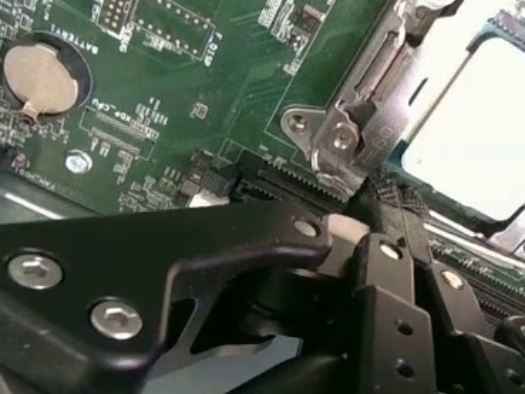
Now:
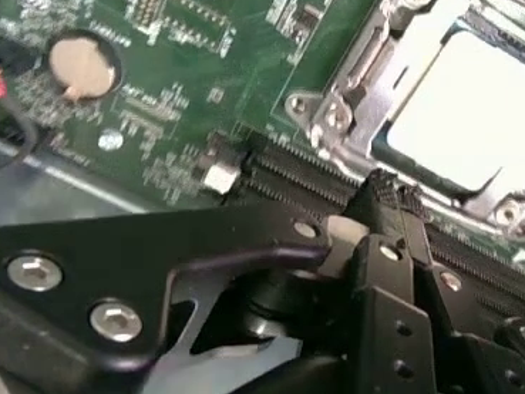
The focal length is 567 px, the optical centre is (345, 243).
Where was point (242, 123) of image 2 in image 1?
[231, 142]
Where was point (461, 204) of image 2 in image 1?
[485, 235]
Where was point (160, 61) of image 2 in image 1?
[133, 71]
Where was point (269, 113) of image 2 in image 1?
[263, 131]
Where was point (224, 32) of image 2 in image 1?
[208, 36]
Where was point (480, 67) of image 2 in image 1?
[513, 79]
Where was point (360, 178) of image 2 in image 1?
hidden
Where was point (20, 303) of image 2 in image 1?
on the gripper
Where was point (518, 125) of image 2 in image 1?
out of view
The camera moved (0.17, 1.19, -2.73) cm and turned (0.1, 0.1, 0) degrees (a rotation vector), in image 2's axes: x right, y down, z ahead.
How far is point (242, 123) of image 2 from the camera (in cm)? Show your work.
Match in image 1: (231, 142)
Lens distortion: small
Without the rotation = (231, 142) rotated by (-0.1, -0.1, 0) degrees = (230, 143)
Shift in y = 143 − 123 = 20 px
Pixels from centre = 143 − 243 = -100 px
Depth = (focal length × move down − pixels from centre × move ahead) / shift = (567 × 1.19 − (-100) × (-2.73)) / 20 = (674.73 − 273) / 20 = 401.73 / 20 = 20.1 cm
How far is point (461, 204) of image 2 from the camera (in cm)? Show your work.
Match in image 1: (485, 235)
Lens distortion: small
Without the rotation = (485, 235) rotated by (-0.1, -0.1, 0) degrees = (484, 236)
Shift in y = 236 − 204 = 32 px
Pixels from centre = 236 − 243 = -7 px
Depth = (focal length × move down − pixels from centre × move ahead) / shift = (567 × 1.19 − (-7) × (-2.73)) / 32 = (674.73 − 19.11) / 32 = 655.62 / 32 = 20.5 cm
